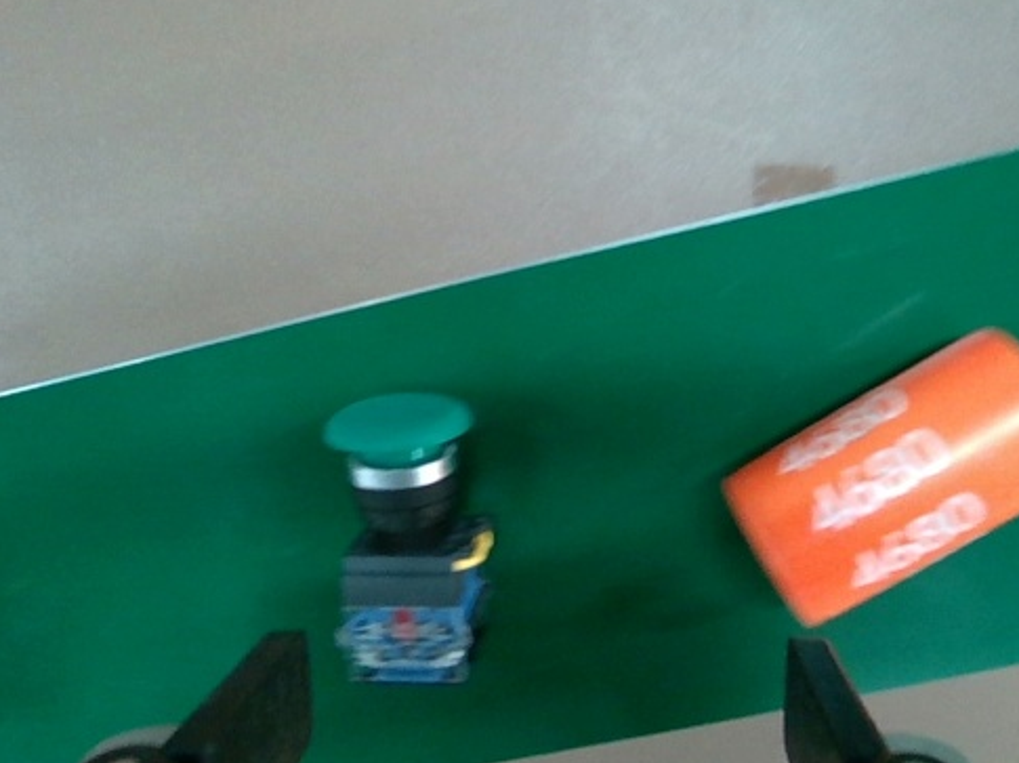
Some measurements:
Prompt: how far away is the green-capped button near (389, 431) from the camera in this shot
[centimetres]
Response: around 22.3 cm

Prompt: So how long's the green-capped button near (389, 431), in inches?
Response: around 1.6 in

